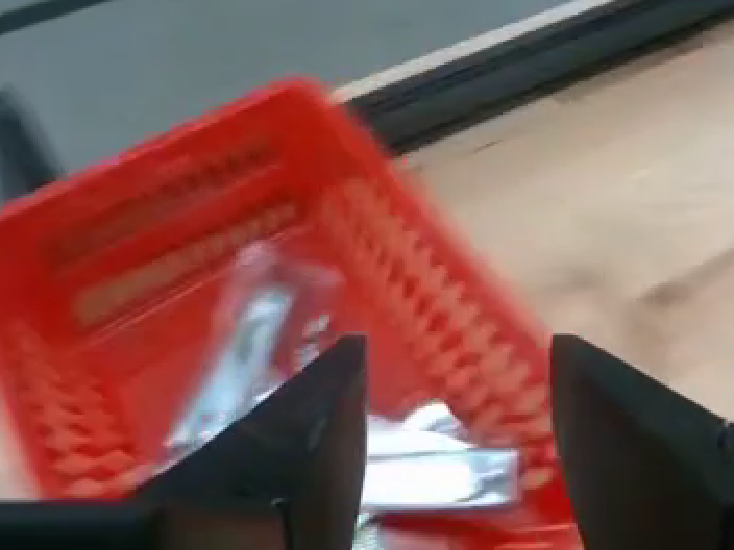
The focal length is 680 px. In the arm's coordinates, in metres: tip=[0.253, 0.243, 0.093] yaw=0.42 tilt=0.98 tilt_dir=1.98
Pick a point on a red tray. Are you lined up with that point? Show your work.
Red tray: pixel (84, 271)
Going straight down, the gripper lands at: (443, 514)
Gap right in the picture ≈ -0.107 m
Gap up in the picture ≈ 0.064 m
Picture right, in the arm's axes = (cos(yaw), sin(yaw)) = (cos(0.42), sin(0.42)) = (0.913, 0.408)
Picture up, in the arm's axes = (-sin(yaw), cos(yaw)) = (-0.408, 0.913)
Move = gap right · picture right + gap up · picture up = -0.107 · (0.913, 0.408) + 0.064 · (-0.408, 0.913) = (-0.124, 0.015) m
Goal = tip + move = (0.253, 0.243) + (-0.124, 0.015) = (0.129, 0.258) m
Distance to move = √((-0.124)² + 0.015²) = 0.125 m
Lined up (within 0.02 m)? 0.125 ≥ 0.02, so no
